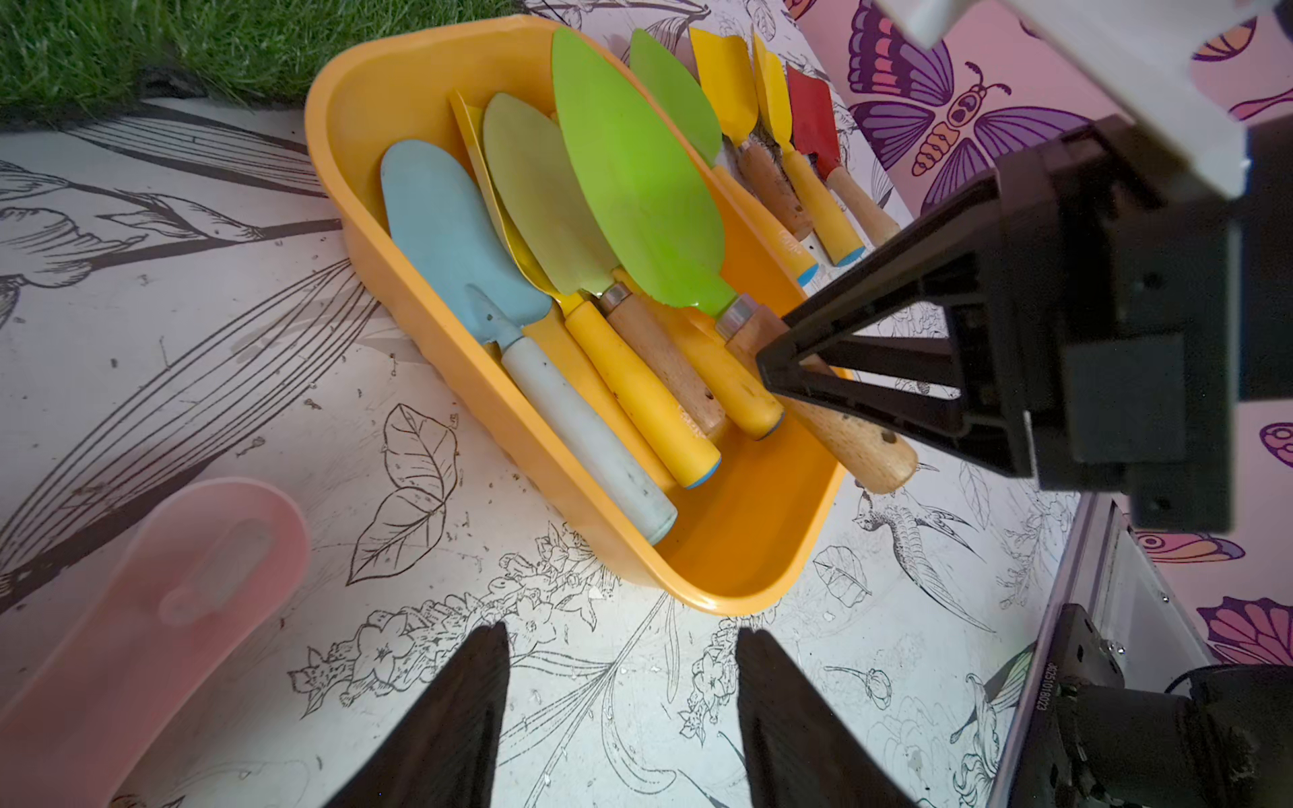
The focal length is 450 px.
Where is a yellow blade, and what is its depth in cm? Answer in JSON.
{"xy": [720, 52], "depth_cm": 37.6}
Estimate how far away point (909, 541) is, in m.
0.318
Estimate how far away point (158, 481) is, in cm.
14.8
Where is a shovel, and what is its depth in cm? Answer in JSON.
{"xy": [810, 93], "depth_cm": 44.1}
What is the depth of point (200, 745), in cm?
13.4
